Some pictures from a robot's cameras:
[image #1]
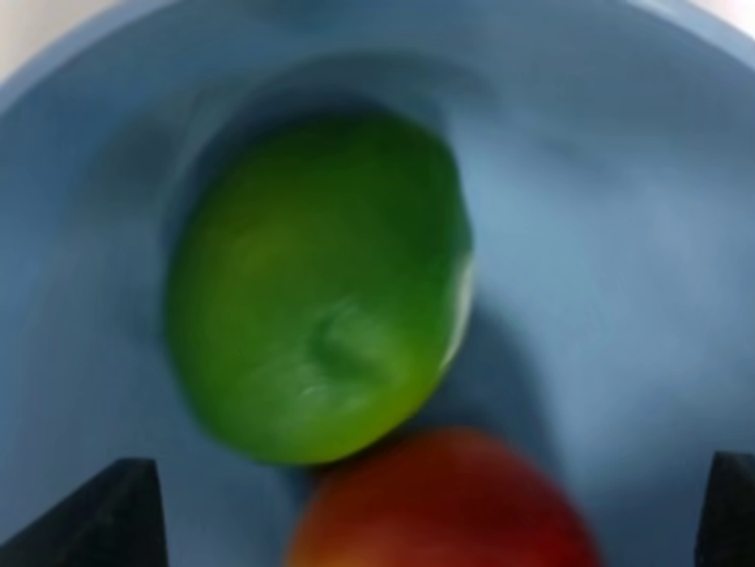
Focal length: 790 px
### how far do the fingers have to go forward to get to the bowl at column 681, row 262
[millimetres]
77

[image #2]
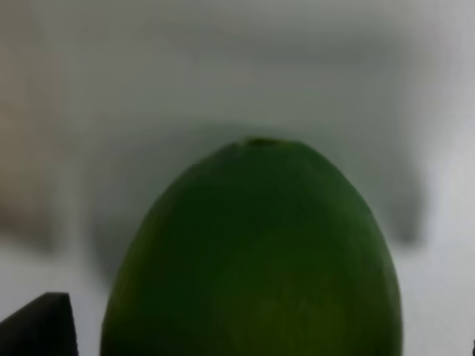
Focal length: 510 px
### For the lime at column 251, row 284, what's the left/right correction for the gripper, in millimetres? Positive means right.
-6

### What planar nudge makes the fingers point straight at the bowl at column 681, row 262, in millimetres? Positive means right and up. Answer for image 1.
61, 12

